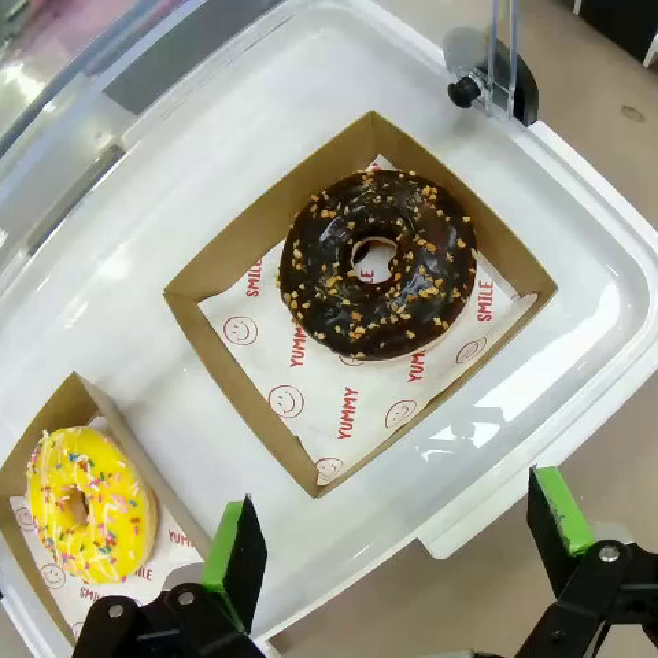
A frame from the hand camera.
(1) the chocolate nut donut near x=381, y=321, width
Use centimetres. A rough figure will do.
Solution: Approx. 9 cm
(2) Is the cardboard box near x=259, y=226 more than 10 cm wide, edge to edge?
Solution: Yes
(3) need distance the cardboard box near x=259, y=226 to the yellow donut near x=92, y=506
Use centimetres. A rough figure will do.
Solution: Approx. 17 cm
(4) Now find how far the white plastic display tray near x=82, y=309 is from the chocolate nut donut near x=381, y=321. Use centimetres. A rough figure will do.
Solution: Approx. 20 cm
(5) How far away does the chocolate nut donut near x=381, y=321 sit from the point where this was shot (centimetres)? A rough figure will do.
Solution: Approx. 21 cm
